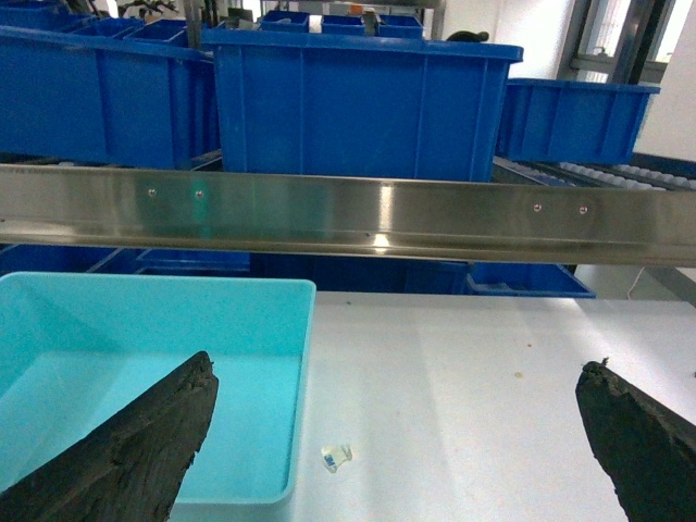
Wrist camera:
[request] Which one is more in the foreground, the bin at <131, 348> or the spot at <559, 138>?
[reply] The bin at <131, 348>
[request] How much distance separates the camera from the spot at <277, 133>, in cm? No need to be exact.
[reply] 50 centimetres
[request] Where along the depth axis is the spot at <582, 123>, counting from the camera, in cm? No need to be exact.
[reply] 95 centimetres
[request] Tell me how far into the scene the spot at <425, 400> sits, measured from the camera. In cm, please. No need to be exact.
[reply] 45 centimetres
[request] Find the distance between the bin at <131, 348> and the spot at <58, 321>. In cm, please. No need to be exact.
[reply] 8 centimetres
